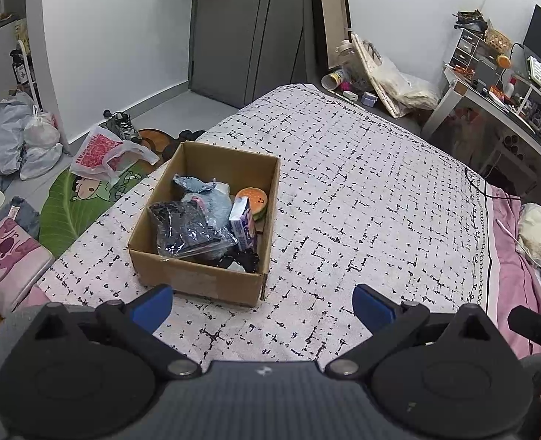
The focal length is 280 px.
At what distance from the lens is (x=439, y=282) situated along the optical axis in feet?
1.29

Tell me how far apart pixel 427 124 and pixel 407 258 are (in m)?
0.68

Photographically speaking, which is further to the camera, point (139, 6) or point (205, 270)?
point (139, 6)

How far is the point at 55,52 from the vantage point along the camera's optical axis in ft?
2.37

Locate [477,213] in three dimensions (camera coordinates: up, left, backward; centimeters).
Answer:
(1.5, -51.1, -54.1)

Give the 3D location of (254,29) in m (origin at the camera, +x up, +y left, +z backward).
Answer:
(0.993, 0.075, -1.198)

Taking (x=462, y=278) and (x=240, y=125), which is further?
(x=240, y=125)

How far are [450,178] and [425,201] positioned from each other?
165mm

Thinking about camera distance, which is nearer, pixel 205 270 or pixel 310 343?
pixel 205 270

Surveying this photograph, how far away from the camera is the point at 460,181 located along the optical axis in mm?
597

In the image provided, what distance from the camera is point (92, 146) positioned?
3.223ft

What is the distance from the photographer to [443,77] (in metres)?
0.89

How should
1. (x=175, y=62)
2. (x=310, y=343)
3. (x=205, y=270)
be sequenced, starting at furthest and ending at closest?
(x=175, y=62), (x=310, y=343), (x=205, y=270)

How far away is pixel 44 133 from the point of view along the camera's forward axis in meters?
0.89

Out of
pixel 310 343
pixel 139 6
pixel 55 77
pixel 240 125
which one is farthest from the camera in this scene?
pixel 139 6

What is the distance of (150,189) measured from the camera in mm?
429

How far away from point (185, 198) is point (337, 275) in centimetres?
24.1

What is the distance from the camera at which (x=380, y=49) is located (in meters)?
0.99

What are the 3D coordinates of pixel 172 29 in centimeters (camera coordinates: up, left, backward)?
(107.9, 54.8, -122.5)

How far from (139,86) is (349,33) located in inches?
43.93

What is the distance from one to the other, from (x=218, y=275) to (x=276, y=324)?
0.357ft

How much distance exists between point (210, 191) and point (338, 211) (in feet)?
0.73

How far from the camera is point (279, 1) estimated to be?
103.6 cm
